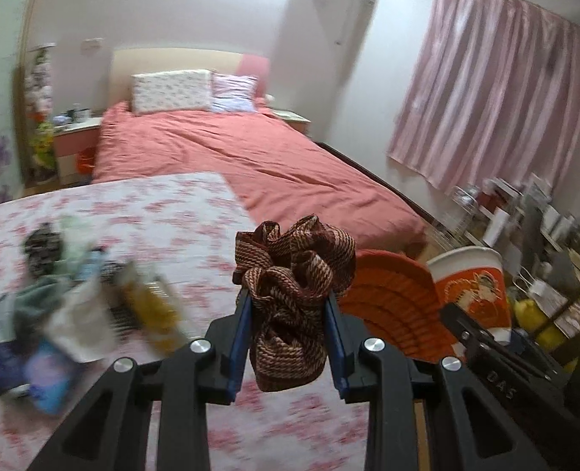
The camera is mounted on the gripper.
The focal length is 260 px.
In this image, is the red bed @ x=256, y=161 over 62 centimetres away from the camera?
Yep.

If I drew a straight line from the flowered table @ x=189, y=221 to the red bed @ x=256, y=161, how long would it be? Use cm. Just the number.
97

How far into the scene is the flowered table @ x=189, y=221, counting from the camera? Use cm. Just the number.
38

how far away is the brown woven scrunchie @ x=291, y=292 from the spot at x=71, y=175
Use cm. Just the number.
217

